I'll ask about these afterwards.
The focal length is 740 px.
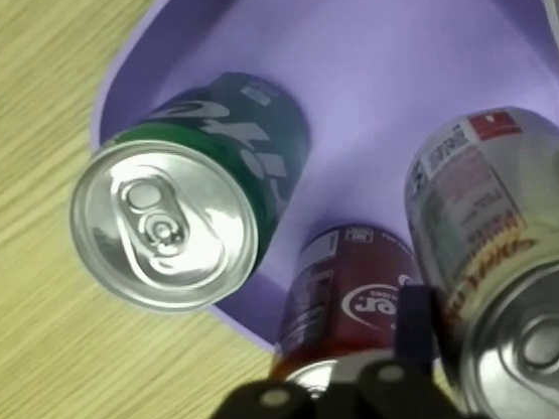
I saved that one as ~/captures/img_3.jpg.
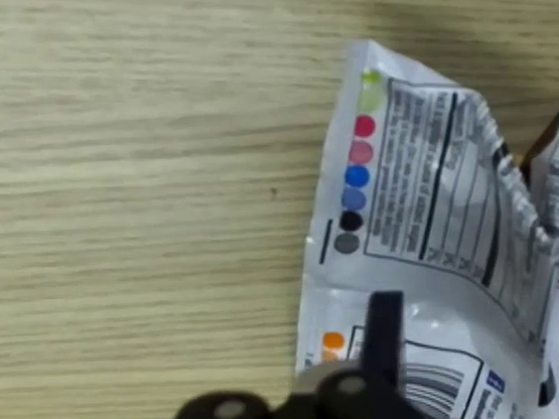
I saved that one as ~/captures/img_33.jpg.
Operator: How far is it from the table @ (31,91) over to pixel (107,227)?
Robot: about 3.8 cm
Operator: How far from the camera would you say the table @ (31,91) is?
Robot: about 19.7 cm
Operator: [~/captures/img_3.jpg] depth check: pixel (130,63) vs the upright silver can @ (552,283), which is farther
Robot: pixel (130,63)
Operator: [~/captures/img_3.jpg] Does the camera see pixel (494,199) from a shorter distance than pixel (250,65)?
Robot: yes
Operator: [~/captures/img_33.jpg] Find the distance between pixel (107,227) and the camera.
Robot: about 20.7 cm
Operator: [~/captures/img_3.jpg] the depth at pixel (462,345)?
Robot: about 13.6 cm
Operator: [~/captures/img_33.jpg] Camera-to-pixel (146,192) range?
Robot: about 20.3 cm
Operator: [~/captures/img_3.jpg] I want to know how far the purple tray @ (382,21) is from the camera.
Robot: about 29.5 cm
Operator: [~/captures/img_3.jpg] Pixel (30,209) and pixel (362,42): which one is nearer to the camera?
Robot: pixel (362,42)
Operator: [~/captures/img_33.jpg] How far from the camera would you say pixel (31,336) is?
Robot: about 22.0 cm
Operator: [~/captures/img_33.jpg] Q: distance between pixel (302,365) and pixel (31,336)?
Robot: about 7.5 cm
